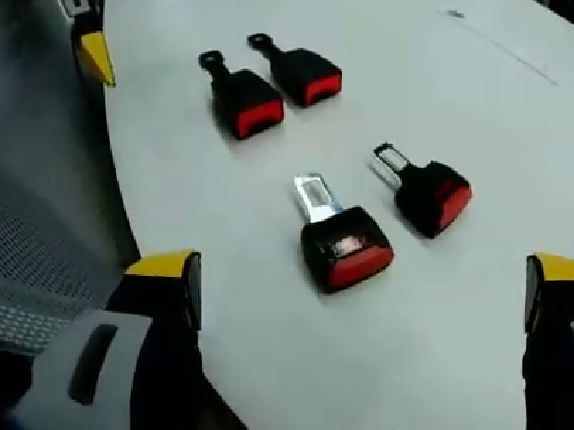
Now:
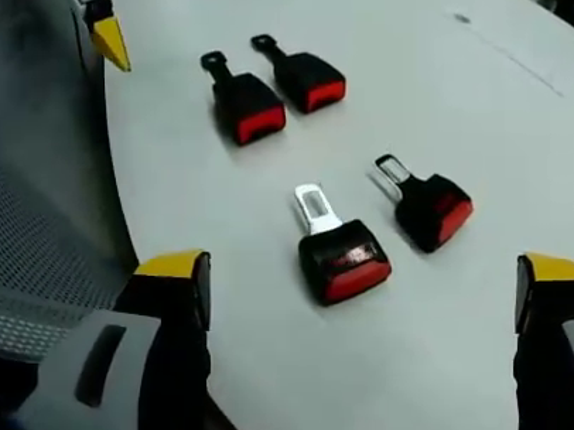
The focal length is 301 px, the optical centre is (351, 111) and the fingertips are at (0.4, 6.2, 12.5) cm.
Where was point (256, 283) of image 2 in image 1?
[258, 273]
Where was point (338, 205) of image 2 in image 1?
[338, 194]
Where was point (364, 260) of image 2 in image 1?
[365, 246]
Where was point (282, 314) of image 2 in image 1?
[283, 303]
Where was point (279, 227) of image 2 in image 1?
[279, 216]
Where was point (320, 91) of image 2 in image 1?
[317, 85]
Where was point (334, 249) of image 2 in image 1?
[336, 236]
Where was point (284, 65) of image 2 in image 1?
[281, 62]
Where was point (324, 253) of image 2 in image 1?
[326, 240]
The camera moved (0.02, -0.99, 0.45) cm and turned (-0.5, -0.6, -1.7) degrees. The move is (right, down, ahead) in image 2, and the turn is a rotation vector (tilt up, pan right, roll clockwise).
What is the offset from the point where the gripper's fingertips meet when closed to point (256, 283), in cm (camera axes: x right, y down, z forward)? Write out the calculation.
Match in image 1: (258, 273)
Lens distortion: too large to triangulate
Depth ≈ 17.0 cm
Right of the camera ≈ -6.3 cm
Down from the camera ≈ 11.5 cm
Offset = (right, down, depth) − fingertips = (-6.3, 11.5, 17.0) − (0.4, 6.2, 12.5) = (-6.7, 5.3, 4.5) cm
Is that point where the fingertips would close? no
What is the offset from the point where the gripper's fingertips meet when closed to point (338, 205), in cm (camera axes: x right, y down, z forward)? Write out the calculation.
Match in image 1: (338, 194)
Lens distortion: too large to triangulate
Depth ≈ 22.6 cm
Right of the camera ≈ -1.0 cm
Down from the camera ≈ 7.3 cm
Offset = (right, down, depth) − fingertips = (-1.0, 7.3, 22.6) − (0.4, 6.2, 12.5) = (-1.4, 1.1, 10.1) cm
Is that point where the fingertips would close? no
